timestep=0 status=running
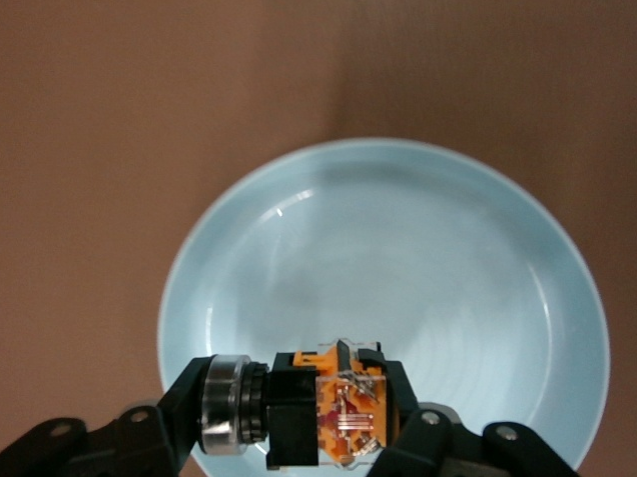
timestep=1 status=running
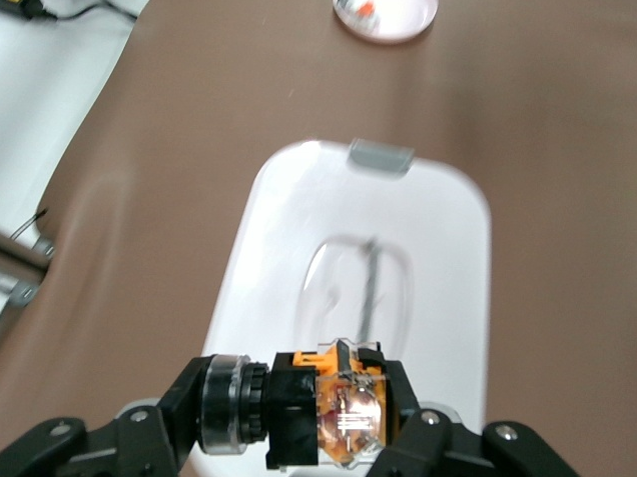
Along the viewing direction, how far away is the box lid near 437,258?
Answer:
14.3 inches
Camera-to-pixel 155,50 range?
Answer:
25.4 inches
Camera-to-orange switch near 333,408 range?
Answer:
5.0 inches
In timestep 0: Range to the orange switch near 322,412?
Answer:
5.0 inches
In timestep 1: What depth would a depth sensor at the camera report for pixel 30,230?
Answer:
20.6 inches
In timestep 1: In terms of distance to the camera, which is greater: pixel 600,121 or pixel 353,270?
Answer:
Pixel 600,121
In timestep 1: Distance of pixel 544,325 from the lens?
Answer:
19.6 inches
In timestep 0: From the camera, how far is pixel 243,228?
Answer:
6.7 inches
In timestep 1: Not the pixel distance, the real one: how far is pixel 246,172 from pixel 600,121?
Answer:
22.6 inches
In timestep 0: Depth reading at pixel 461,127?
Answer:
6.4 inches
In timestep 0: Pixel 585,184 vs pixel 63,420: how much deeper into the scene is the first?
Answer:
2.1 inches
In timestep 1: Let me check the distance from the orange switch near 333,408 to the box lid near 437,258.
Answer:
10.3 inches
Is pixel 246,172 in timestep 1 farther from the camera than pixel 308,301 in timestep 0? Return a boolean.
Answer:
True
